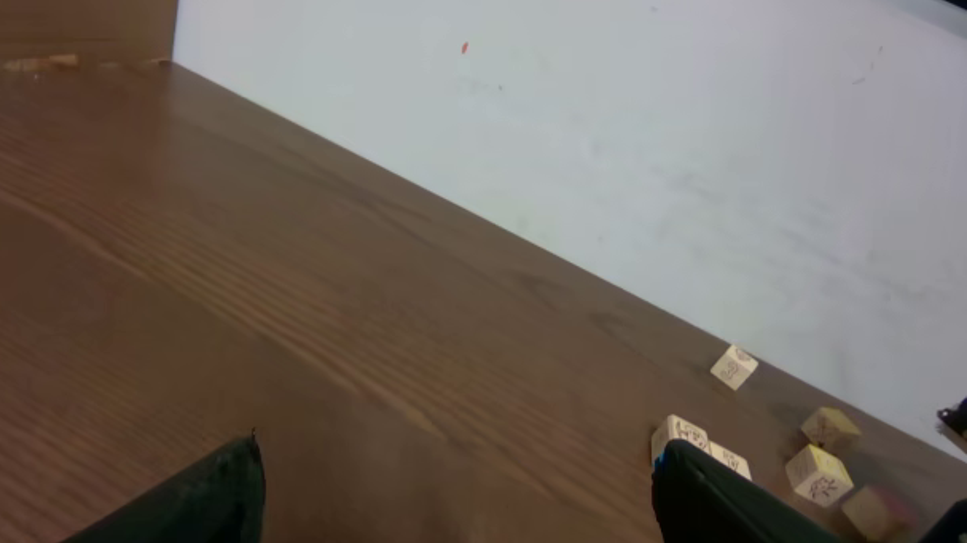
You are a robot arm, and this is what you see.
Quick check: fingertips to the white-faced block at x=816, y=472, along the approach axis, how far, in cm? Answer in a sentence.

The white-faced block at x=816, y=472 lies ahead of the gripper tips, along the gripper axis, by 23.1 cm.

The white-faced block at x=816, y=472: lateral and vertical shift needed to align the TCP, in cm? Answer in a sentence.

In the wrist camera view, aligning the jaws with the white-faced block at x=816, y=472 takes a move of 28.4 cm to the right and 24.3 cm down.

